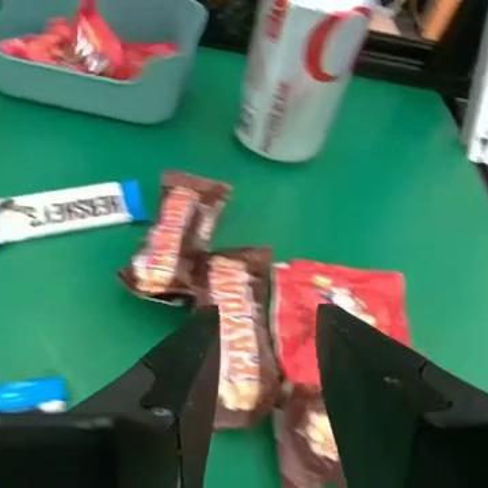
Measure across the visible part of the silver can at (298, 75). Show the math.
True span ≈ 6.3 cm
Opposite edges: (247, 64), (347, 86)
Apparent span = √((347 − 247)² + (86 − 64)²) = 102 px
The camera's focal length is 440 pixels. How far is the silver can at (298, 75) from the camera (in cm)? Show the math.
Distance from the camera = focal length × true span ÷ apparent span = 440 × 6.3 ÷ 102 = 27.2 cm
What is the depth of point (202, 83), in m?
0.37
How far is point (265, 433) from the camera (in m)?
0.19
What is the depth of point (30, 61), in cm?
28.3
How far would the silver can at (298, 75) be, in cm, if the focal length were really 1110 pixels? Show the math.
Distance from the camera = focal length × true span ÷ apparent span = 1110 × 6.3 ÷ 102 = 68.6 cm
